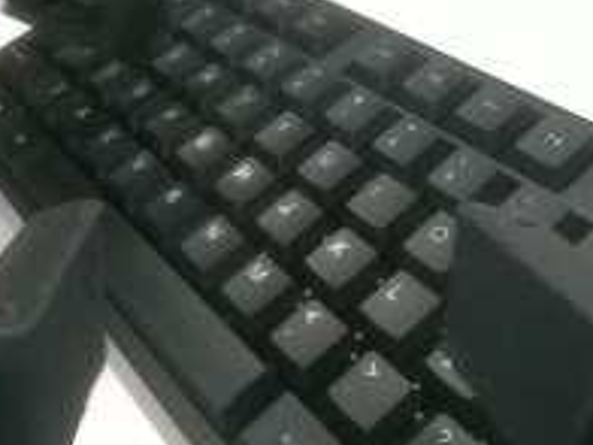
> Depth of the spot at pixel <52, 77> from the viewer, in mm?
Approx. 231 mm.
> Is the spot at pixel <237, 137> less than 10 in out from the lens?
Yep.
